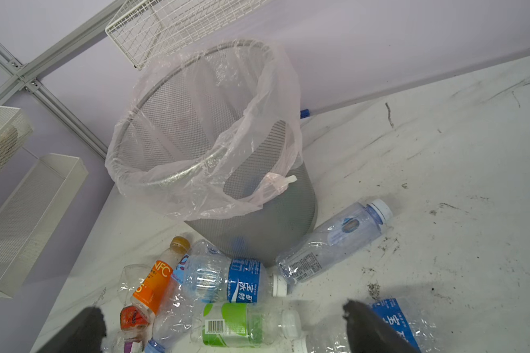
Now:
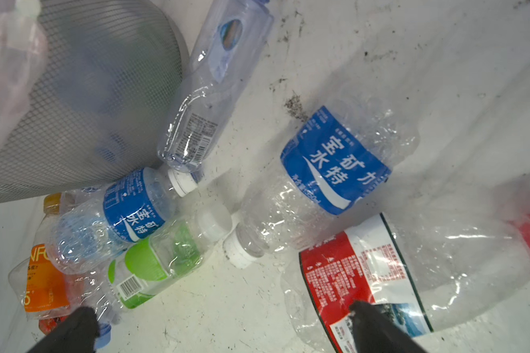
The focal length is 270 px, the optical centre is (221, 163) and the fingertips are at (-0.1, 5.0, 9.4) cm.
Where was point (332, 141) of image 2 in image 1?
[394, 317]
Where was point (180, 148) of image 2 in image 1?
[293, 266]
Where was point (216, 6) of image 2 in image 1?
[350, 209]
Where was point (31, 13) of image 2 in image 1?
[290, 180]
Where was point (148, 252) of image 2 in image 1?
[242, 312]
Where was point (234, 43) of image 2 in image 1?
[349, 231]
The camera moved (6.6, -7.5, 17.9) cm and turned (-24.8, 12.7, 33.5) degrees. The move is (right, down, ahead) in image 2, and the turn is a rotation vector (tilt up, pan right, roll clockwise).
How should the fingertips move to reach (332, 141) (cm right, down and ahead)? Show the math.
In image 1: (394, 317)
Lens distortion: small, but non-square pixels can throw off triangulation
Estimated depth ≈ 17.2 cm
Right of the camera = (x - centre x) * depth / focal length = (332 - 221) * 17.2 / 270 = 7.1 cm
Down from the camera = (y - centre y) * depth / focal length = (141 - 163) * 17.2 / 270 = -1.4 cm
From the fingertips = (right, down, depth) - fingertips = (7.1, -1.4, 17.2) - (-0.1, 5.0, 9.4) = (7.2, -6.4, 7.8) cm
Would closing now pinch that exact spot? no
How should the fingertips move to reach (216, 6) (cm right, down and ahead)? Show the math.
In image 1: (350, 209)
Lens distortion: small
Without the rotation = (350, 209) rotated by (24.8, -12.7, -33.5) degrees = (261, 34)
Shift in x = 261 - 216 = 45 px
Pixels from centre = 261 - 221 = 40 px
Depth = (focal length * move right - pixels from centre * move ahead) / shift = (270 * 6.6 - 40 * 17.9) / 45 = (1782 - 716) / 45 = 1066 / 45 = 23.7 cm
Right of the camera ≈ -0.4 cm
Down from the camera ≈ -12.9 cm
From the fingertips = (right, down, depth) - fingertips = (-0.4, -12.9, 23.7) - (-0.1, 5.0, 9.4) = (-0.3, -17.9, 14.3) cm
Would closing now pinch that exact spot? no
